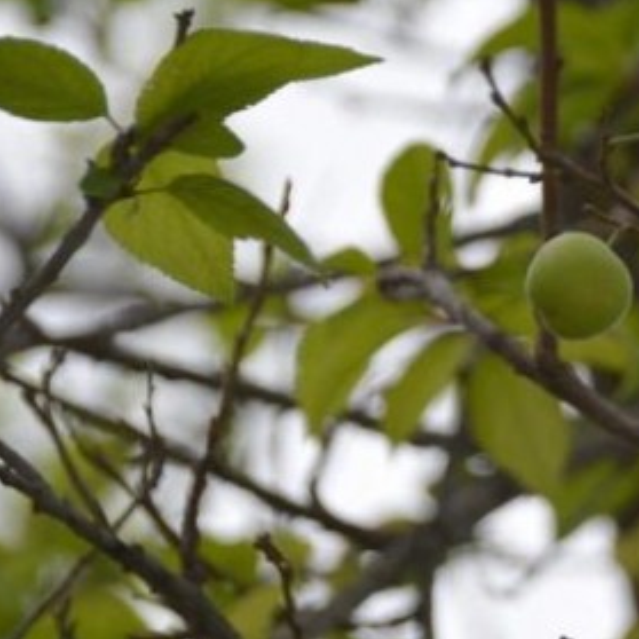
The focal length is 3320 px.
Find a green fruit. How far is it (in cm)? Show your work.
Position in the image: (578, 287)
Edge pixels: (541, 248), (614, 324)
Span in the image = sqrt((614 - 541)**2 + (324 - 248)**2) = 105 px
Real span ~ 2.5 cm
Distance from the camera = focal length * real span / span in the image = 3320 * 2.5 / 105 = 79.0 cm
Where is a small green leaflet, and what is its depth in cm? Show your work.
Position in the image: (232, 74)
Edge pixels: (138, 97), (372, 56)
Span in the image = sqrt((372 - 138)**2 + (97 - 56)**2) = 238 px
Real span ~ 5.4 cm
Distance from the camera = focal length * real span / span in the image = 3320 * 5.4 / 238 = 75.3 cm
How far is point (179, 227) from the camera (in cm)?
81.6
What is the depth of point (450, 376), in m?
0.989
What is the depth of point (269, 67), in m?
0.760
